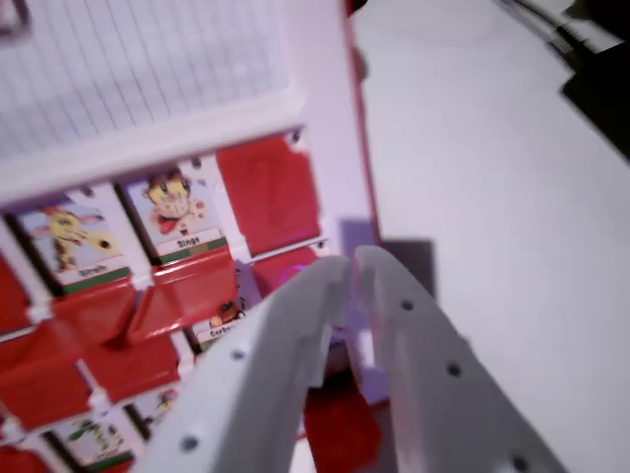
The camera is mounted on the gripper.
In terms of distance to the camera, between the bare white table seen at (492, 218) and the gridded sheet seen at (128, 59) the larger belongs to the bare white table.
